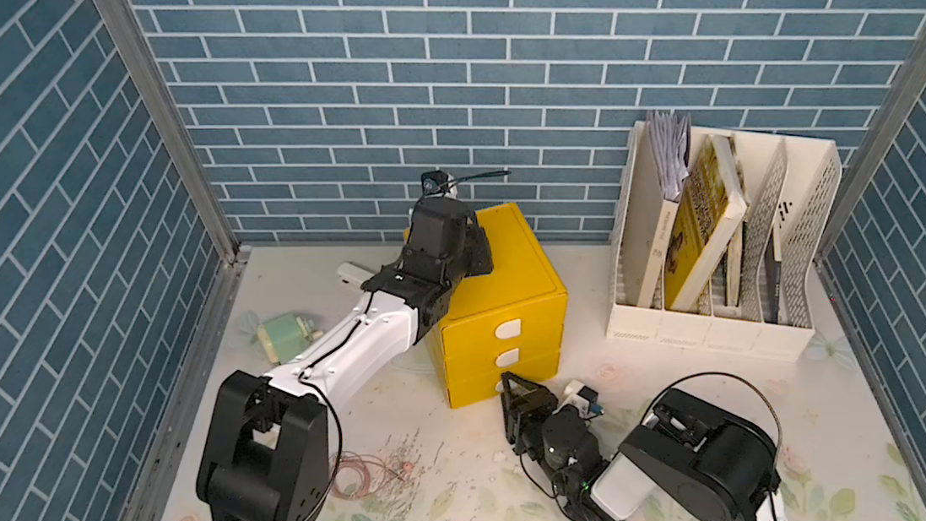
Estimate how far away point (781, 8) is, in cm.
91.6
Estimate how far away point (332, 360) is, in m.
0.560
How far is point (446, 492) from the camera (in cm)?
91.2
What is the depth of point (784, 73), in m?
0.998
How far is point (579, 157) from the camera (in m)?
1.113
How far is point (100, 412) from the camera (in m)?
0.875
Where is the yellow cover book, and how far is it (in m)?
(710, 206), 0.979 m
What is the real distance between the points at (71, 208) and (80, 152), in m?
0.080
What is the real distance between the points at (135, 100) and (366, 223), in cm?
43.6
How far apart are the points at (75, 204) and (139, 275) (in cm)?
17.3
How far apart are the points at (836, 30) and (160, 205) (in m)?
1.109
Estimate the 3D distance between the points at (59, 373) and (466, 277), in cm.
53.4
